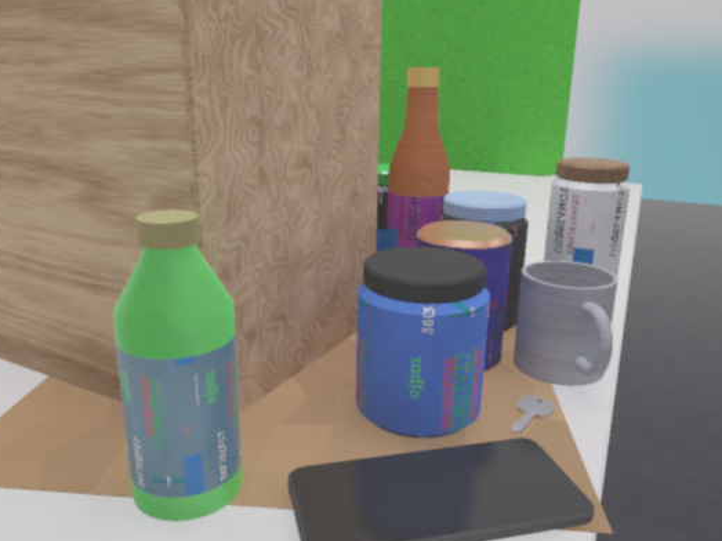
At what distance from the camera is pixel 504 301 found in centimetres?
50.6

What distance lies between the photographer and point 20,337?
1.649ft

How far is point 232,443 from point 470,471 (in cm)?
13.8

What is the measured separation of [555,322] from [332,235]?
0.19 m

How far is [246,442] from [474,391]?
0.15m

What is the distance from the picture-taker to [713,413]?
68.38 inches

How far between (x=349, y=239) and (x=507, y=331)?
0.567 feet

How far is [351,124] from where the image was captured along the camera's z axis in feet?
1.71

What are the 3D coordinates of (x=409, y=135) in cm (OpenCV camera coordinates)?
(4.5, -12.7, 60.7)

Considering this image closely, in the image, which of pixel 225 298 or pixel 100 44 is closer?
pixel 225 298

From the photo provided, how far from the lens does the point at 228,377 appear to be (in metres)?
0.34

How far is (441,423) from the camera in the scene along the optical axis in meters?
0.41

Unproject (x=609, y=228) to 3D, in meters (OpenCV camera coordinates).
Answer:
(0.218, -0.037, 0.567)

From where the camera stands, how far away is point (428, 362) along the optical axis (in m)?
0.40

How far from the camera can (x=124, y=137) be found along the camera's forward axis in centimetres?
39.1

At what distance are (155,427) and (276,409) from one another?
5.48 inches

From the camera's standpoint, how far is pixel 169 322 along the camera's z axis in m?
0.31

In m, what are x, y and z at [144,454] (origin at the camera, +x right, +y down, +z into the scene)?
(-0.112, 0.096, 0.333)

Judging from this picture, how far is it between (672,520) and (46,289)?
1.31 metres

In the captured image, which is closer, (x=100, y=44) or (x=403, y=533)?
(x=403, y=533)
